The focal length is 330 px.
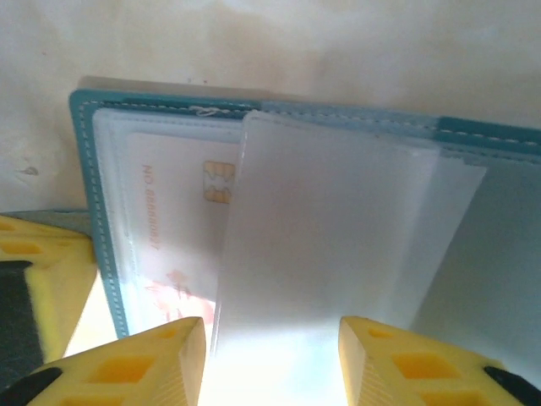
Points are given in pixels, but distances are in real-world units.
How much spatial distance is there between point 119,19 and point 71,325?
90 millimetres

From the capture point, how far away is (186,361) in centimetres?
7.6

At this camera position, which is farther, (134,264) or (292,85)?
(134,264)

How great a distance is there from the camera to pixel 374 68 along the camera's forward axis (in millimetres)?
78

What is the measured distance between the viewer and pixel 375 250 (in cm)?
9.0

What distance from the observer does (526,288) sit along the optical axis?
0.088 meters

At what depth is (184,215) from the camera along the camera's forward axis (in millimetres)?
102

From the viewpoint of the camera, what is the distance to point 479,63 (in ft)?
0.236

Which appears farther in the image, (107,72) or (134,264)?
(134,264)

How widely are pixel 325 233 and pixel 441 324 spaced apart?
1.77 inches

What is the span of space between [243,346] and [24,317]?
0.209ft

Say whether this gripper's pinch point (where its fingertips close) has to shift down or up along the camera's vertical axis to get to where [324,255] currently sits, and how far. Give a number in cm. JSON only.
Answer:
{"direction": "up", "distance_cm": 2.2}

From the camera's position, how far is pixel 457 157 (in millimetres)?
78

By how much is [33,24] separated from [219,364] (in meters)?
0.123

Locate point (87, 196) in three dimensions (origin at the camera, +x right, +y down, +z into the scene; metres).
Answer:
(-0.061, -0.003, 0.109)

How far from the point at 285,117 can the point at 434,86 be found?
0.116 feet

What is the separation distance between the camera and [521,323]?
0.092m

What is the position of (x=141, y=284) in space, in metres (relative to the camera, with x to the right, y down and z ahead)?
(-0.048, 0.029, 0.123)

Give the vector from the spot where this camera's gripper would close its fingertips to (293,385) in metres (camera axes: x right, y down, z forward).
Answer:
(0.008, 0.027, 0.023)

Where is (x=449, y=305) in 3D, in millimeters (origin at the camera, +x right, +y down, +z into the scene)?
(50, 28, 93)

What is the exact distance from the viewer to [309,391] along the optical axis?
0.116 metres

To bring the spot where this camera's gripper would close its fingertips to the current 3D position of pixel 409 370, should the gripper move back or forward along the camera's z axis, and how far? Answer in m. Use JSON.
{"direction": "back", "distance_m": 0.022}

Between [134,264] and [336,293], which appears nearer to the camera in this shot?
[336,293]

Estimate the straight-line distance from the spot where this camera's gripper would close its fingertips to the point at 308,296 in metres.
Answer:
0.015

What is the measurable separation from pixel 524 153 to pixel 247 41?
0.233ft
